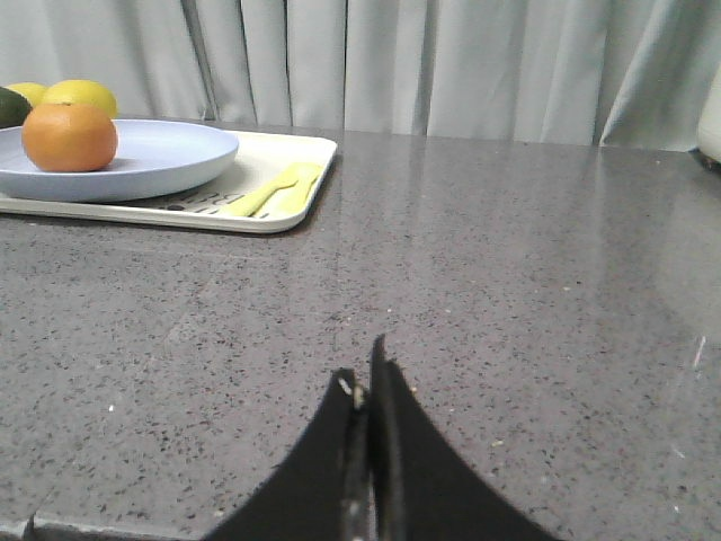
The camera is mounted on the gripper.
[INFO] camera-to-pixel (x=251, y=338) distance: 288 mm
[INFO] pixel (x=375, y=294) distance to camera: 339 mm
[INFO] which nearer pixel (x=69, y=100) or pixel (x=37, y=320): pixel (x=37, y=320)
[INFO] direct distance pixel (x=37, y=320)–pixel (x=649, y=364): 318 mm
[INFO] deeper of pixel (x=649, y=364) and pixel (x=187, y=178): pixel (x=187, y=178)
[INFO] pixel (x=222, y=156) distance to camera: 458 mm
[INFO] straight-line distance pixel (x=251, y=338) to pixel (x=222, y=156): 219 mm
